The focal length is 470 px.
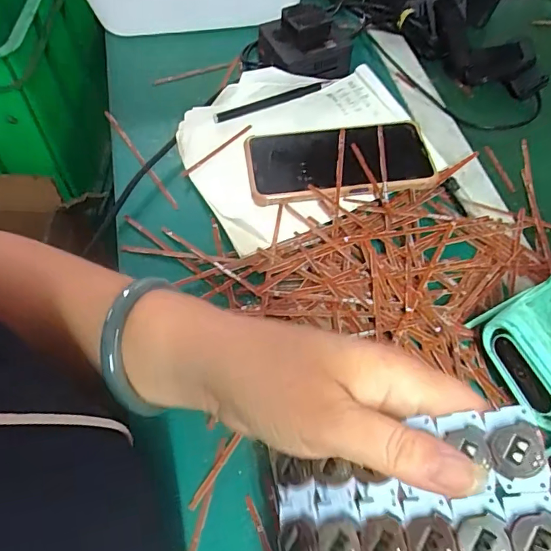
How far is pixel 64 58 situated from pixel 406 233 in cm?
71.9

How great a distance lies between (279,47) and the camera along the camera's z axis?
46.3cm

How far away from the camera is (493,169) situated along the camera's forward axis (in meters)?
0.447

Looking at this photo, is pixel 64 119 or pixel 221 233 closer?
pixel 221 233

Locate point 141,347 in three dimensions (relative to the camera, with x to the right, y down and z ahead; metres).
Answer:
(-0.064, 0.034, 0.225)

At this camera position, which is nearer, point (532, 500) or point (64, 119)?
point (532, 500)

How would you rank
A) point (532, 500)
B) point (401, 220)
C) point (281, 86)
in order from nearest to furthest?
point (532, 500), point (401, 220), point (281, 86)

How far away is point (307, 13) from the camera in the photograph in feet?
1.521

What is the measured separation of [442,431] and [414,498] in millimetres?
28

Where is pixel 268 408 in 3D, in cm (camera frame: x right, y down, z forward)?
(-0.3, 5.3, 18.7)

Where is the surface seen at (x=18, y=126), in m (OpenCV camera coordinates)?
(-0.363, -0.211, 0.666)

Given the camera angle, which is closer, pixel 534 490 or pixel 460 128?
pixel 534 490

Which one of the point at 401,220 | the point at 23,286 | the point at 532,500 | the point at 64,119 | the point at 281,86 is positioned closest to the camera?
the point at 532,500

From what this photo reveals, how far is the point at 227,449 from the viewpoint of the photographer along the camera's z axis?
300mm

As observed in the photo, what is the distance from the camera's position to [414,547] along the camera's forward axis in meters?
0.175

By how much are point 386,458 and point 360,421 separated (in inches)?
0.62

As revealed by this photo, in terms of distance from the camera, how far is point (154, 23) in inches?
20.75

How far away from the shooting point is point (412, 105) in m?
0.489

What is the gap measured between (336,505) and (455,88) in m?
0.480

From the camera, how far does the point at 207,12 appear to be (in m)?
0.518

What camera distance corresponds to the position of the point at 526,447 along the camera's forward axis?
17.1cm

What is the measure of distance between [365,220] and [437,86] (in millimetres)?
229

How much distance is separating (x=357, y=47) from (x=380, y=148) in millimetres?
195
